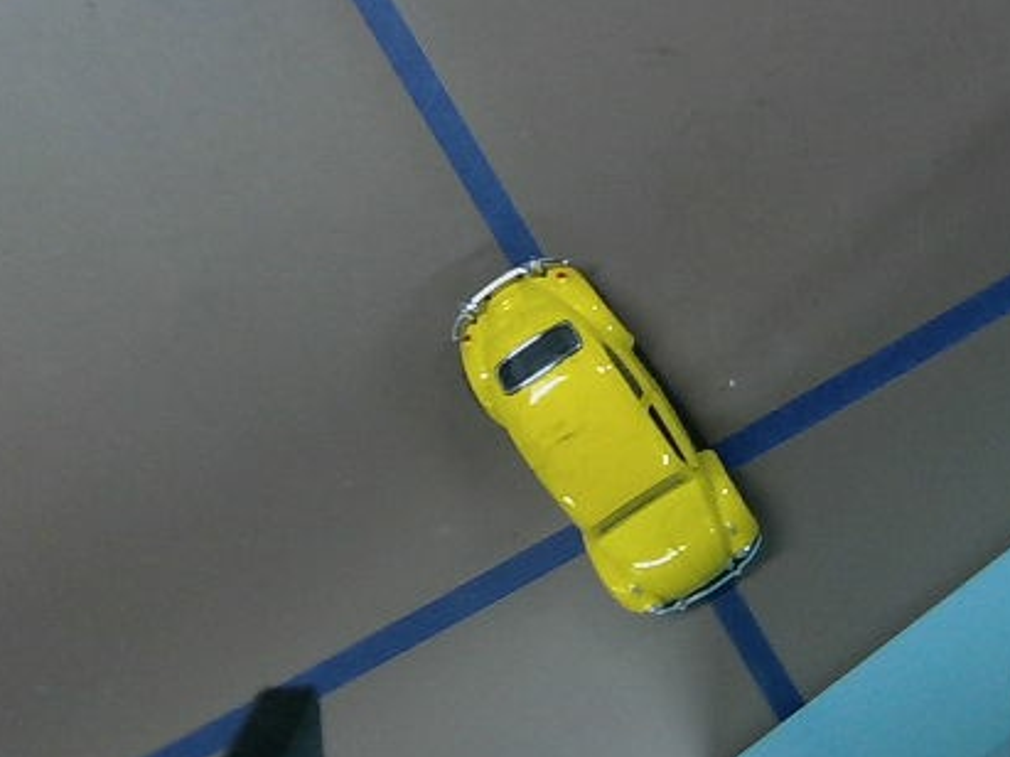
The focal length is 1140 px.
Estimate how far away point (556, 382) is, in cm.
31.2
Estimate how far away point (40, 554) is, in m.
0.359
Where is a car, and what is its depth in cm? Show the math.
Location: (554, 367)
Opposite edges: (496, 281), (710, 593)
Size in the image = √((710 - 496)² + (593 - 281)²) = 378 px
True size ≈ 11.2 cm
Distance = focal length × true size / size in the image = 1140 × 11.2 / 378 = 33.8 cm
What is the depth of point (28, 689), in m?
0.364
